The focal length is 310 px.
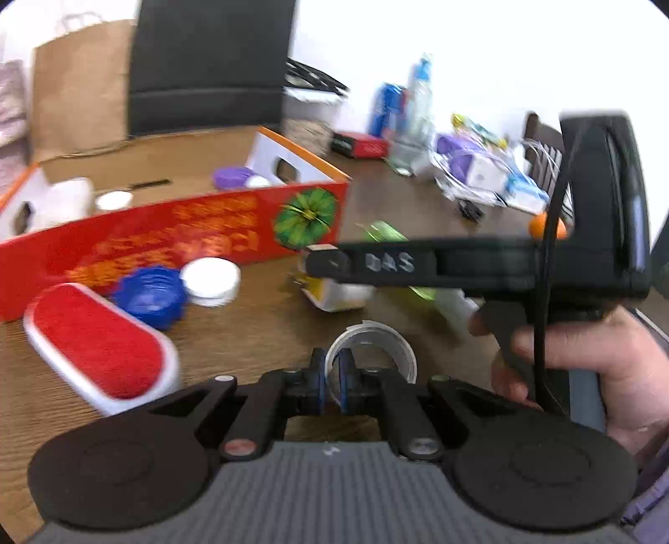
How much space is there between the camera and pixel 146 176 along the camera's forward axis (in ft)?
1.131

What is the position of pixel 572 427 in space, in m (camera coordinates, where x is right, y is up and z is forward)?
(0.059, -0.037, 0.054)

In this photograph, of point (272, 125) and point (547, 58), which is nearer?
point (272, 125)

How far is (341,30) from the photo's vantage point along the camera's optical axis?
0.480 metres

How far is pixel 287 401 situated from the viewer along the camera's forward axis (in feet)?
0.305

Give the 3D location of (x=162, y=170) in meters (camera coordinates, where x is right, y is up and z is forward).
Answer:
(-0.228, 0.146, 0.354)

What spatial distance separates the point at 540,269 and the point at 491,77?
898mm

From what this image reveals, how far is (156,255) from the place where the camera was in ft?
0.655

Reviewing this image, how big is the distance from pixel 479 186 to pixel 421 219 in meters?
0.193

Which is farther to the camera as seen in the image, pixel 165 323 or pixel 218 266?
pixel 218 266

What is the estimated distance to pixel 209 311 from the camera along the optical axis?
0.676 feet

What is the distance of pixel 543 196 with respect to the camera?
0.534 metres

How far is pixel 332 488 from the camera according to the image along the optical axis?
0.047m

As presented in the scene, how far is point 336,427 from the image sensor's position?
156mm

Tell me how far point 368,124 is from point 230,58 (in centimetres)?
37.2

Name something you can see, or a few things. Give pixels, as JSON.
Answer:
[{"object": "clear tape ring", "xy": [372, 350]}]

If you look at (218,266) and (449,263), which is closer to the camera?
(449,263)

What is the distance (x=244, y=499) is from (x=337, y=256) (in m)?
0.113
